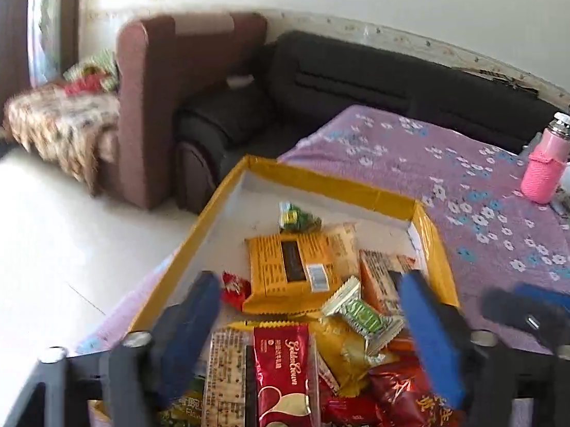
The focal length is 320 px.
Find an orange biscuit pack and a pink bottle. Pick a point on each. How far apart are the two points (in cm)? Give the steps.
Orange biscuit pack: at (292, 266), depth ≈ 24.8 cm
Pink bottle: at (545, 168), depth ≈ 48.9 cm
Offset in the image plane ≈ 47.7 cm
Depth offset = 48.9 - 24.8 = 24.1 cm
Distance = √(offset in the image plane² + depth offset²) = √(47.7² + 24.1²) = 53.4 cm
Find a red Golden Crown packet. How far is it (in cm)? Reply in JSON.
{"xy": [282, 390], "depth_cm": 15.0}
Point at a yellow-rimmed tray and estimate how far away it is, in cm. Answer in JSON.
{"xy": [434, 235], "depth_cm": 31.5}
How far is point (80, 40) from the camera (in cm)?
223.9
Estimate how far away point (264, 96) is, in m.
1.581
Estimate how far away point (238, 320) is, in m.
0.216
